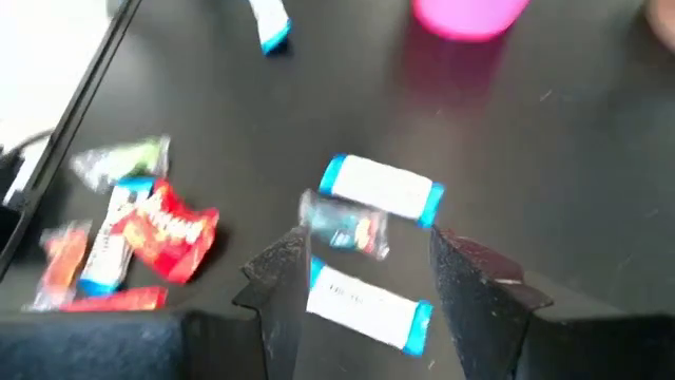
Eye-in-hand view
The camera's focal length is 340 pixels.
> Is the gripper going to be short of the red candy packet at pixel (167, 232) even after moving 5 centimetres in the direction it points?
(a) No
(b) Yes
b
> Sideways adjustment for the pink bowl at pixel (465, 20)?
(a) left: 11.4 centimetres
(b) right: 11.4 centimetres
b
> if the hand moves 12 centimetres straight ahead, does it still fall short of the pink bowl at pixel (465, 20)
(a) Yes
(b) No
a
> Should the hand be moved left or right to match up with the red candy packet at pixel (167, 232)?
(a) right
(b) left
b
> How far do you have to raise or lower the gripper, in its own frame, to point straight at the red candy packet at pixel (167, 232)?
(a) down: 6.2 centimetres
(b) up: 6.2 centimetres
a
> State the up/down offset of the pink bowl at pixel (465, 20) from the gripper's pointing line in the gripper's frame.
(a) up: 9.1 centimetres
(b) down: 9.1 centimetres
a
